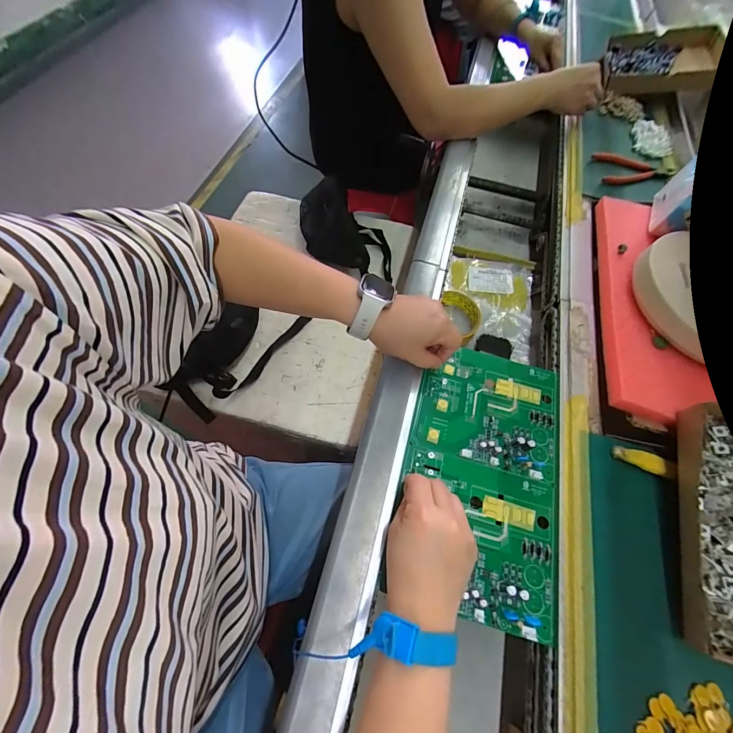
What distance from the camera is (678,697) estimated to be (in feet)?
0.94

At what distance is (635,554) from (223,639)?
1.313 feet

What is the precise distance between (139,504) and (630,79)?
1.11 meters

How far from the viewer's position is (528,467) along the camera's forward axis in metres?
0.37

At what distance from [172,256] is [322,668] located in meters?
0.35

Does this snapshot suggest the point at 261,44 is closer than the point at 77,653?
No

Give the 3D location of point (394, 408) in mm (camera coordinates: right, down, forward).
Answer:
(31, 47, 387)

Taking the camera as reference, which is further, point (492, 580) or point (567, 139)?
point (567, 139)

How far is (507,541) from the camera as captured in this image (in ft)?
1.11

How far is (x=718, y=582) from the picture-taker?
0.30 metres

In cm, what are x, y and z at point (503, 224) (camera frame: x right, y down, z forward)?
(26.8, -27.8, 67.8)

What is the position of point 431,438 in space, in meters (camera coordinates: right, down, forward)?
(0.071, 0.080, 0.382)

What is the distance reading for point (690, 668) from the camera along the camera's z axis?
0.30 metres

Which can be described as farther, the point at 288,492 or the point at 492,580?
the point at 288,492

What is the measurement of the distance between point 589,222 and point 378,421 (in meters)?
0.48

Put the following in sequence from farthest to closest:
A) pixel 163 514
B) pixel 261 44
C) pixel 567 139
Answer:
pixel 261 44
pixel 567 139
pixel 163 514

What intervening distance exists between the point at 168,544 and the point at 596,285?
0.56 metres

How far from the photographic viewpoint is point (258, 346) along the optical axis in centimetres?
66.9

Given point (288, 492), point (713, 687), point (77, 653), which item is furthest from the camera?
point (288, 492)

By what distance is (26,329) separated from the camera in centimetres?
17.9

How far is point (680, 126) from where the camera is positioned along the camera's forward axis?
0.68 m

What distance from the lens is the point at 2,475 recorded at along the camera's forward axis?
16.1 cm

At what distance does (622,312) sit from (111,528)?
0.54 metres
